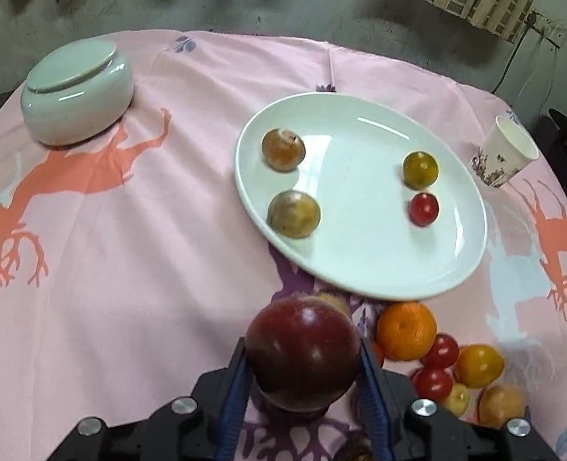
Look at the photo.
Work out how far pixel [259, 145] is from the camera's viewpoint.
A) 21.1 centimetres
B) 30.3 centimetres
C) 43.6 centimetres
B
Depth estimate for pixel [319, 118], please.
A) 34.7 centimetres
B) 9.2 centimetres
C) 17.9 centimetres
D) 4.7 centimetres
A
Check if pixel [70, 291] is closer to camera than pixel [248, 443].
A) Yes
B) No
B
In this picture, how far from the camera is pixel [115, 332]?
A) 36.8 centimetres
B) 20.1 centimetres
B
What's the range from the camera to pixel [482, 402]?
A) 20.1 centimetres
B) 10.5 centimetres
A
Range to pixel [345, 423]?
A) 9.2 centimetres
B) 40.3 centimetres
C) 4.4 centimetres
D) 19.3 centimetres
D
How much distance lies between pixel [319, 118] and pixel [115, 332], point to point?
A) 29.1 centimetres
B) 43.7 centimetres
A
